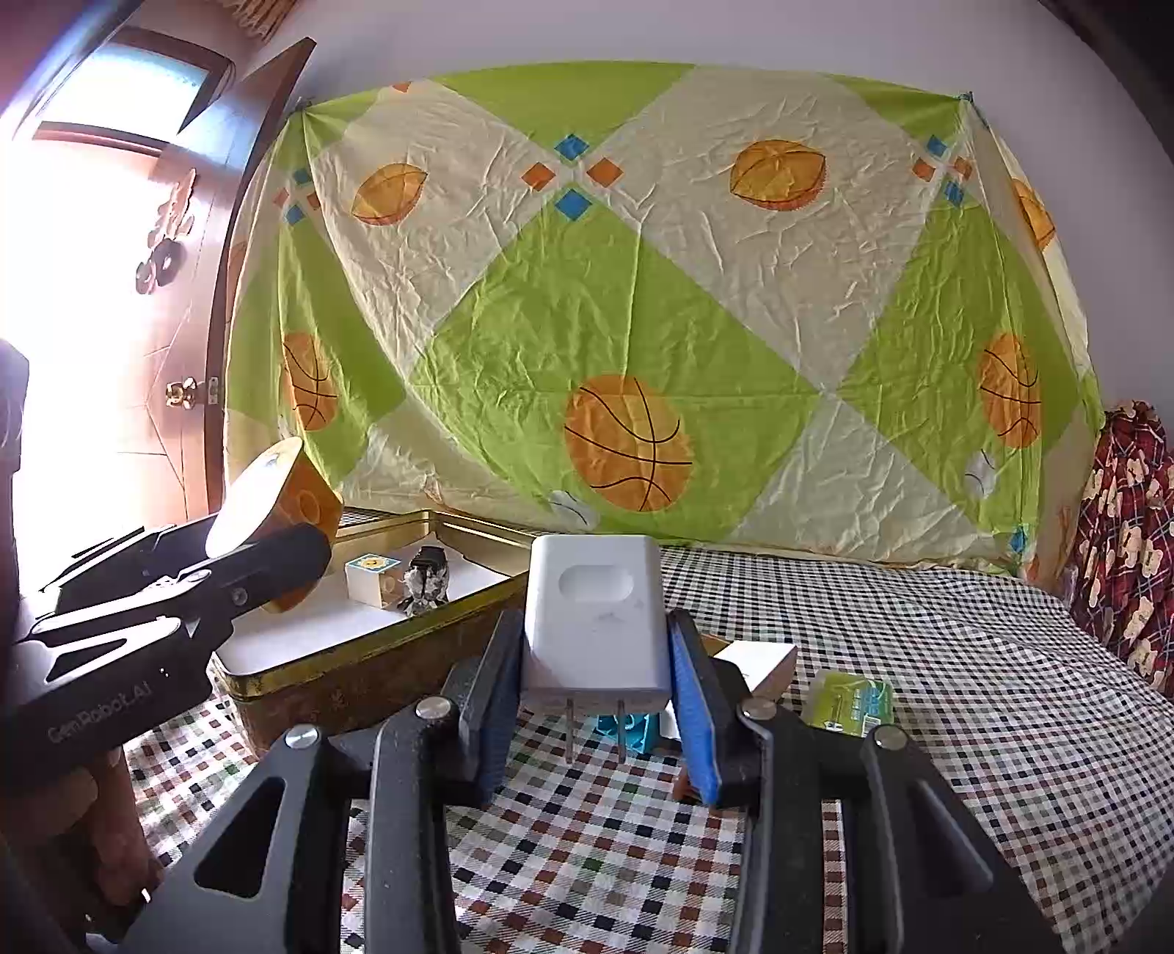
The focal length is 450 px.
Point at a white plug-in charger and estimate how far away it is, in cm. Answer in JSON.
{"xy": [596, 637], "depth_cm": 10.6}
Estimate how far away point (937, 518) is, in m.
0.460
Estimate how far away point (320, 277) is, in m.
0.574
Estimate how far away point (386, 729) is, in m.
0.069
